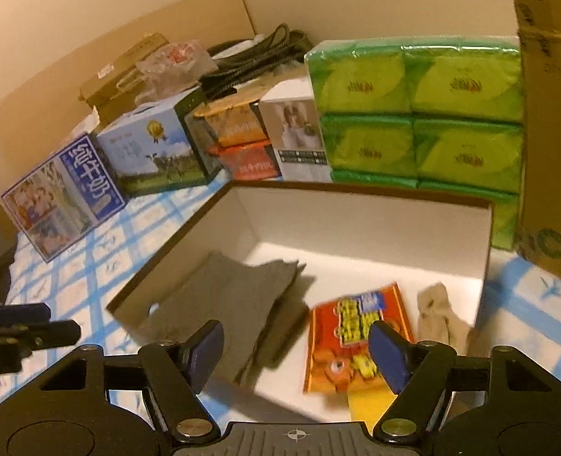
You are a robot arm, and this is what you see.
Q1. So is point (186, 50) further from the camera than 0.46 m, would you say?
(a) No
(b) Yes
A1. b

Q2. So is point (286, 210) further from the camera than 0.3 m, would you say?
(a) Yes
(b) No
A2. a

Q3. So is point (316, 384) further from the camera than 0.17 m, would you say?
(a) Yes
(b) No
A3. a

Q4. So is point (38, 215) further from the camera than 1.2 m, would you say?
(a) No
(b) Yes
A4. a

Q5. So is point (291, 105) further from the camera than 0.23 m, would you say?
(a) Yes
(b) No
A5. a

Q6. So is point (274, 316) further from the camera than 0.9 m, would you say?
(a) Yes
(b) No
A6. b

